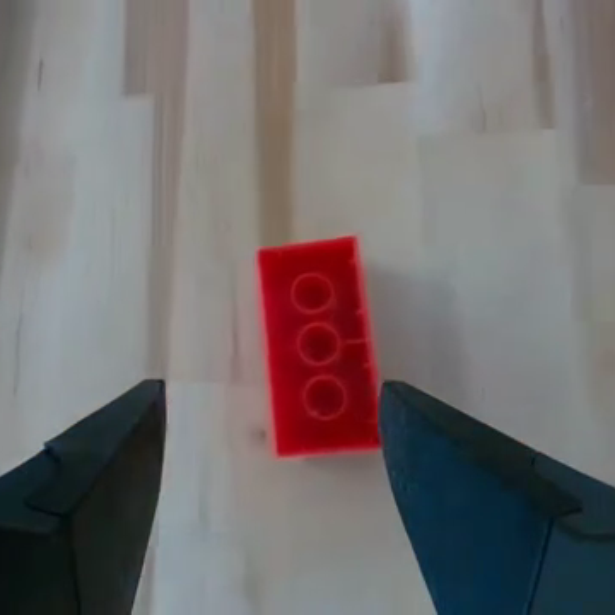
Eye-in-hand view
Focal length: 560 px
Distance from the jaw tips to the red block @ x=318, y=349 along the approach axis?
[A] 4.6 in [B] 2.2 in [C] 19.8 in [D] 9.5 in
[B]
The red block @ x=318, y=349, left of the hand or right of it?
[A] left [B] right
[B]
